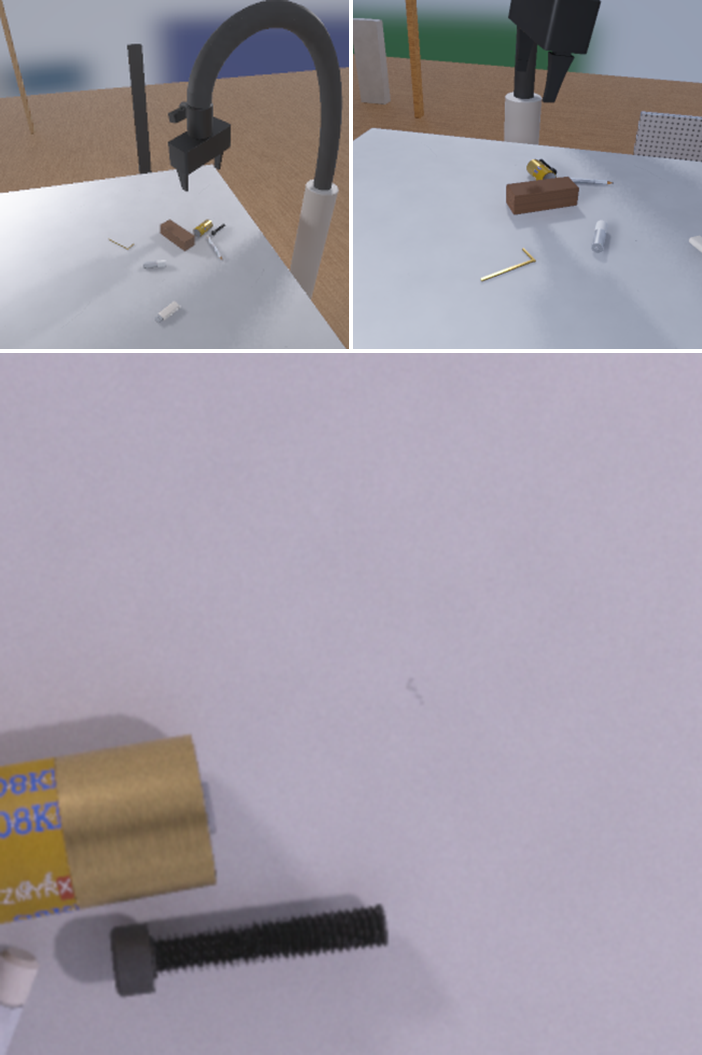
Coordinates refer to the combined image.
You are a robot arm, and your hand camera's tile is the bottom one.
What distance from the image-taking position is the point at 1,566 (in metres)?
0.28

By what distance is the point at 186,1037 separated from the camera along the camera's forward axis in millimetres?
301

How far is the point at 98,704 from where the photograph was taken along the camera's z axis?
286mm

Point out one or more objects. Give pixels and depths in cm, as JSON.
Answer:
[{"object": "battery", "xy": [53, 834], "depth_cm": 26.4}, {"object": "bolt", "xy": [240, 943], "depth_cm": 28.9}]

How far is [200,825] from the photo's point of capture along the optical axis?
267mm

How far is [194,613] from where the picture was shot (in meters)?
0.29

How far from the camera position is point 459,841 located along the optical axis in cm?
30.1

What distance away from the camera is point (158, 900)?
29.5 cm

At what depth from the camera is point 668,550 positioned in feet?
0.97
